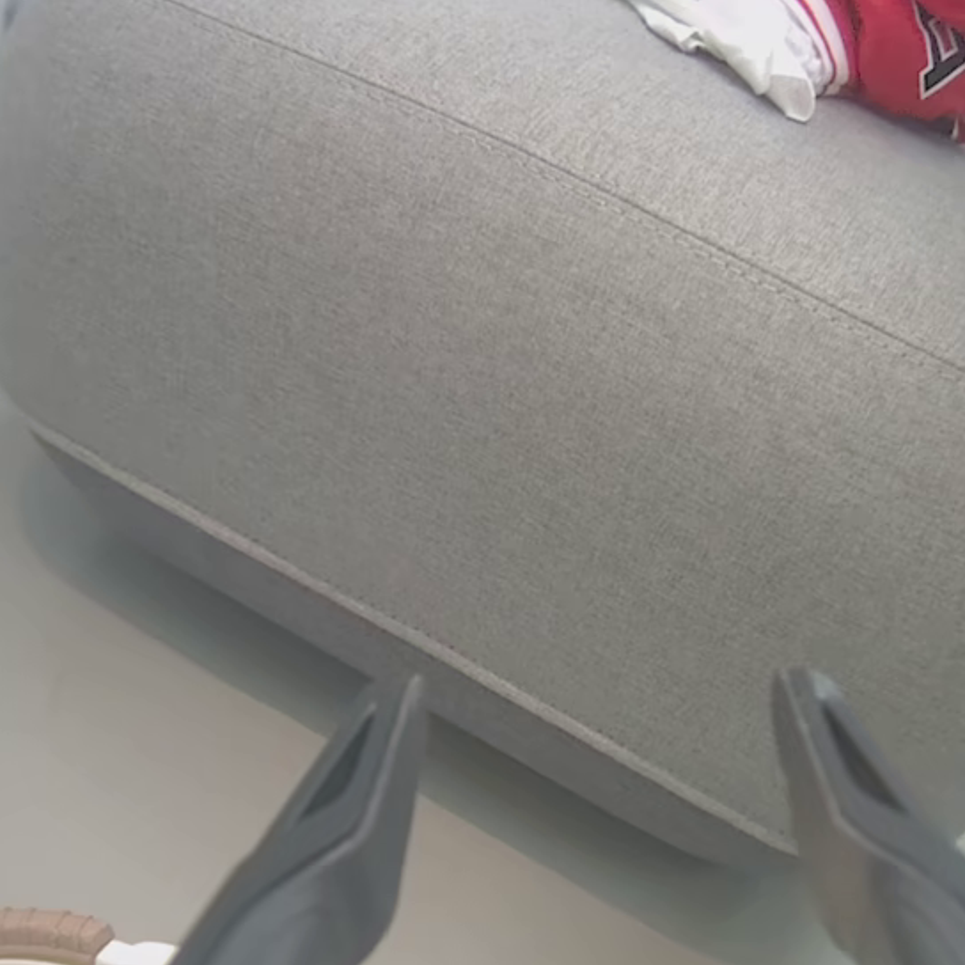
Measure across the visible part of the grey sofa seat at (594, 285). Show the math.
True size ≈ 30.4 cm
Edge pixels: (442, 713), (677, 54)
Size in pixels = √((677 - 442)² + (713 - 54)²) = 700 px
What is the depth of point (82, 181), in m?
0.337
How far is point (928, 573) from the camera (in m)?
0.291
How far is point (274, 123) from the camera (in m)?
0.307
